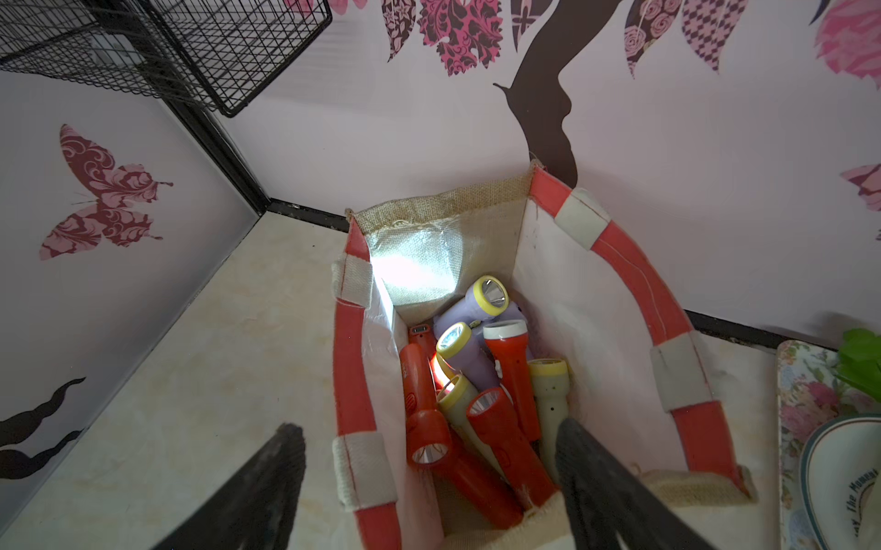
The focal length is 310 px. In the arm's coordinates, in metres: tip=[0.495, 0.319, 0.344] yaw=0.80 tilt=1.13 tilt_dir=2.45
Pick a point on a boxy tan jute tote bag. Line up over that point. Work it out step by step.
Boxy tan jute tote bag: at (353, 382)
Going straight down, the gripper lands at: (470, 497)
Gap right in the image ≈ -0.069 m
Gap up in the image ≈ 0.053 m
Image right, in the arm's axes = (cos(yaw), sin(yaw)) = (cos(0.80), sin(0.80)) = (0.697, 0.717)
Image up, in the arm's axes = (-sin(yaw), cos(yaw)) = (-0.717, 0.697)
Move = gap right * image right + gap up * image up = -0.069 * (0.697, 0.717) + 0.053 * (-0.717, 0.697) = (-0.086, -0.013) m
Target = tip + move = (0.495, 0.319) + (-0.086, -0.013) = (0.409, 0.306) m
Distance to move = sqrt((-0.086)^2 + (-0.013)^2) = 0.087 m
Lined up to begin with (within 0.02 m)? 0.087 >= 0.02, so no
